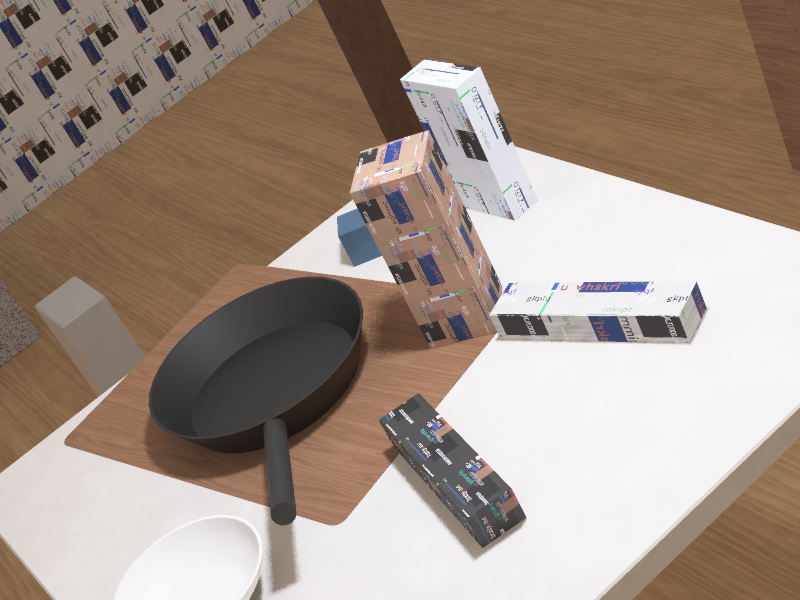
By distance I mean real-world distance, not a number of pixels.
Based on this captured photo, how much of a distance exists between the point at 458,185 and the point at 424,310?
236 mm

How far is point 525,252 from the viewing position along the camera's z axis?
1.486 m

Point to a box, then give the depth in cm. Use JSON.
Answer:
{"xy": [600, 311], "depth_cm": 130.1}

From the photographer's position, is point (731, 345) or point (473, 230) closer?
point (731, 345)

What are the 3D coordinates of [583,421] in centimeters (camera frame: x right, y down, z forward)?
(15.8, 10.4, 124.6)

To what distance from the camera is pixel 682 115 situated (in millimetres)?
3237

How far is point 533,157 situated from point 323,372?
1.208 ft

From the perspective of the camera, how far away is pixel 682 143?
10.323 ft

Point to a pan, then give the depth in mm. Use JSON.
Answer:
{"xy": [262, 374], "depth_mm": 1501}

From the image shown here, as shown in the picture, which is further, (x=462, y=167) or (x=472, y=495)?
(x=462, y=167)

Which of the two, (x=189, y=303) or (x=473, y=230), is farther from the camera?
(x=189, y=303)

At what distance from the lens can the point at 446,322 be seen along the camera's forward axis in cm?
139.7

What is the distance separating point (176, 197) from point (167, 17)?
0.744m

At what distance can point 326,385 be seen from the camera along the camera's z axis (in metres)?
1.376

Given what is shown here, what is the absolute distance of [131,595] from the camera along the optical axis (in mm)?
1271

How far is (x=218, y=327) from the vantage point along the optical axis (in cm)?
155.5

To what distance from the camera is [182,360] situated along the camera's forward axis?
1.531 m

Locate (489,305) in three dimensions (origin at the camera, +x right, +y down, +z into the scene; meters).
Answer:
(0.086, 0.005, 1.391)

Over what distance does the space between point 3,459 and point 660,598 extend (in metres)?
1.692
